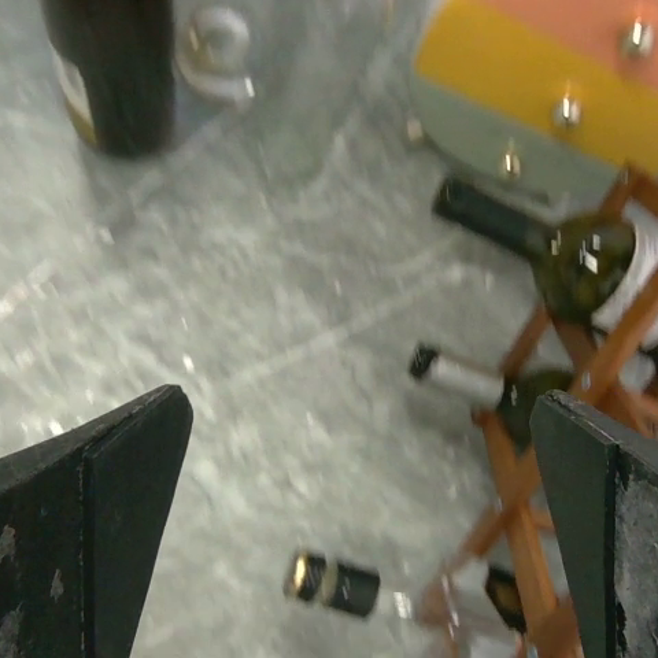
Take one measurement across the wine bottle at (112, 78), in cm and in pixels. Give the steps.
True size ≈ 7.0 cm
Endpoints: (58, 78), (174, 78)
Apparent size = 174 - 58 = 116 px
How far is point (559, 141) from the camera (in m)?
0.471
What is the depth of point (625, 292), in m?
0.353
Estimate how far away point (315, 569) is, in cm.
34.8
